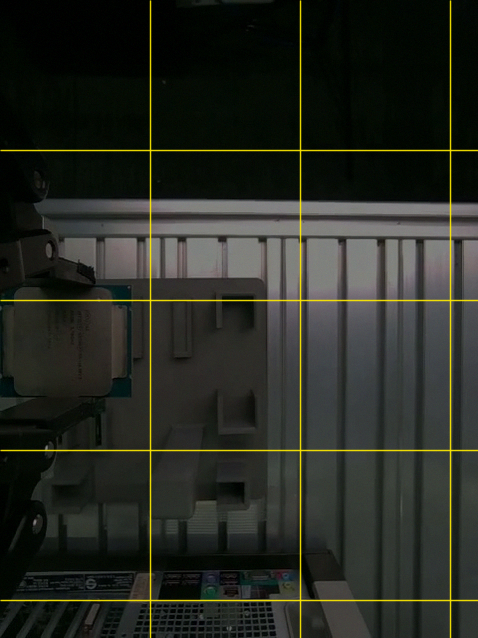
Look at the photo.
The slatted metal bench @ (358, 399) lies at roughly 395 millimetres from the camera.
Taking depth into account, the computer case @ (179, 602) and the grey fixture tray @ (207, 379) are 191 millimetres apart.
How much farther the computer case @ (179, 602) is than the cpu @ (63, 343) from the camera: 181 millimetres.
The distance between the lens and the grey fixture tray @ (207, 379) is 383 millimetres.
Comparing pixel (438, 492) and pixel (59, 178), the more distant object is pixel (59, 178).
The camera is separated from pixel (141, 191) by 1216 millimetres.
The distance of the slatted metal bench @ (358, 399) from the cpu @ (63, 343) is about 317 millimetres.
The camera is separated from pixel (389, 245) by 395 millimetres.
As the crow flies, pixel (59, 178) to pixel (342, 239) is 1096 millimetres.
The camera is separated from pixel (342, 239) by 396 millimetres.
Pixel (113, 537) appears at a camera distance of 390 millimetres.
